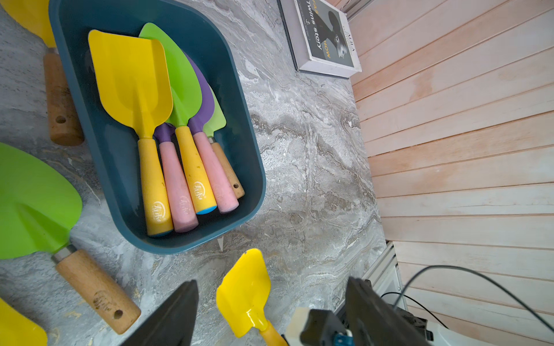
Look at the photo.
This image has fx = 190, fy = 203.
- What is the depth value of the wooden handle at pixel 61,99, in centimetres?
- Approximately 17.5 cm.
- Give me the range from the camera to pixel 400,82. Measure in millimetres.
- Roughly 581 mm.
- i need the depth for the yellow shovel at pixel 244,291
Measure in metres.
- The camera is 0.235 m from the yellow shovel at pixel 244,291.
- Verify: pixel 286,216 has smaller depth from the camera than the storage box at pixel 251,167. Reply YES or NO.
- NO
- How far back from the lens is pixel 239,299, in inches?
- The depth is 9.0 in.
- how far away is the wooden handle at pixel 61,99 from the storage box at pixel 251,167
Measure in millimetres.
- About 194 mm, straight-line.
